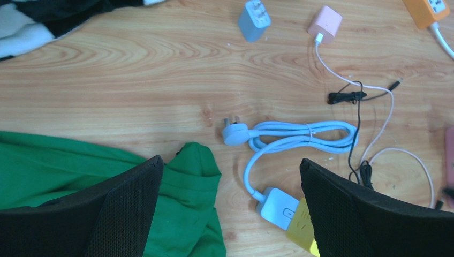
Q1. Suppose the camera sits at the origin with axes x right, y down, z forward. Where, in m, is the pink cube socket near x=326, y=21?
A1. (0.154, -0.176, 0.369)

